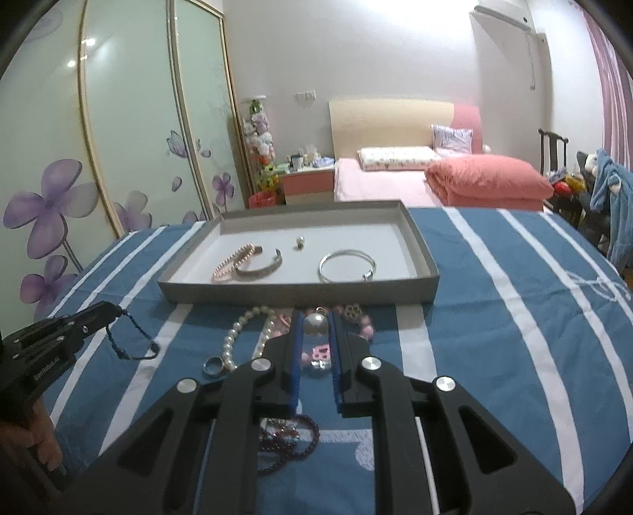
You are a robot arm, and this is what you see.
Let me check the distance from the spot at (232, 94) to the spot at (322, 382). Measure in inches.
Approximately 97.3 in.
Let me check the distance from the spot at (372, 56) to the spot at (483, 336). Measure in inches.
Approximately 94.2 in.
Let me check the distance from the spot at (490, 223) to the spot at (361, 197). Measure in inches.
Approximately 40.8 in.
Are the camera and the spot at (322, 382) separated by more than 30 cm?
No.
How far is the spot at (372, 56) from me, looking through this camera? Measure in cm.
Approximately 159.5 cm.
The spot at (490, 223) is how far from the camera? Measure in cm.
Approximately 35.1 cm.
